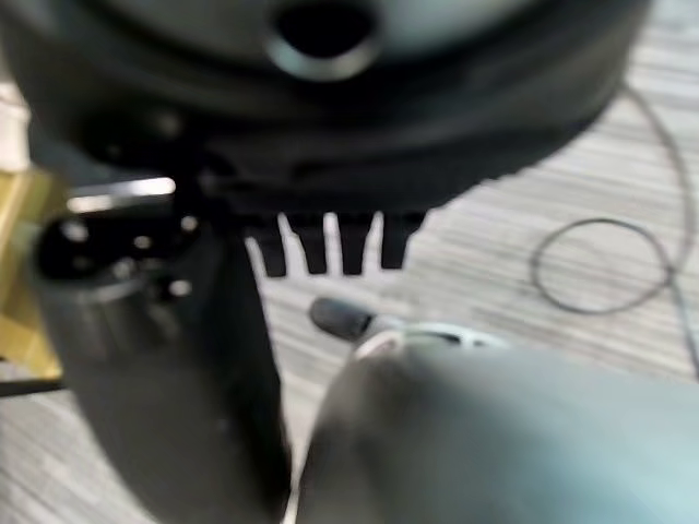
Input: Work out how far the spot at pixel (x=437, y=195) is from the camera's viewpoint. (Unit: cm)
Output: Depth: 7.3 cm.
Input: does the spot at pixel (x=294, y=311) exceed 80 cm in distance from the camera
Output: no
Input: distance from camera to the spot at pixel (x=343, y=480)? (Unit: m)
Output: It's roughly 0.109 m from the lens.
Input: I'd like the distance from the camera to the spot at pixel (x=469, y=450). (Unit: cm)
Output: Estimated at 10.5 cm.
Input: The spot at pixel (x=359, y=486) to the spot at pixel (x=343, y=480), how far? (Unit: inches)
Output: About 0.3 in apart.
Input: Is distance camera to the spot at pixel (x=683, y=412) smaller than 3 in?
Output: no
